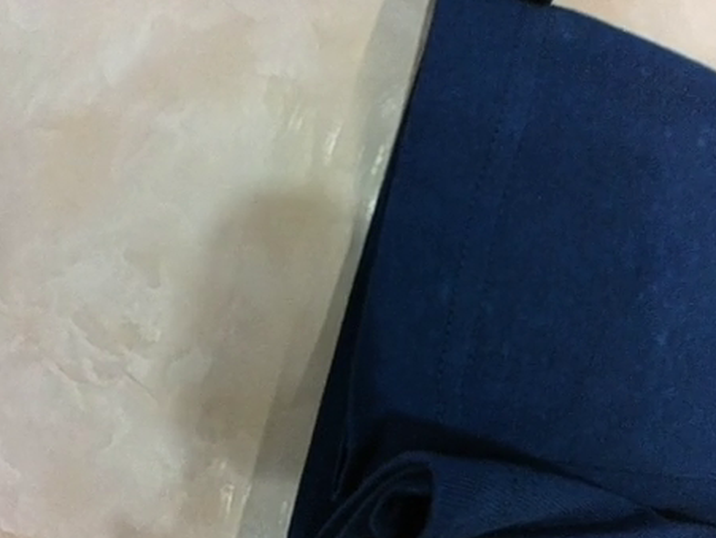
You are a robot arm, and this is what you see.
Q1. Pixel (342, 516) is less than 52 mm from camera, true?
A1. no

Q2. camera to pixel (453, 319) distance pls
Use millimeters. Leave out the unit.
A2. 119

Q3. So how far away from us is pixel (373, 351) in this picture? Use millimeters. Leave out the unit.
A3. 122

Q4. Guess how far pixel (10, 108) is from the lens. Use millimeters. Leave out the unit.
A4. 125

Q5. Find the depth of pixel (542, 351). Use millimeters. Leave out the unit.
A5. 119

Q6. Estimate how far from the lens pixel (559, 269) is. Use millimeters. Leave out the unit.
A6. 117

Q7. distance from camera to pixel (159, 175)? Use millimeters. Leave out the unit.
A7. 125

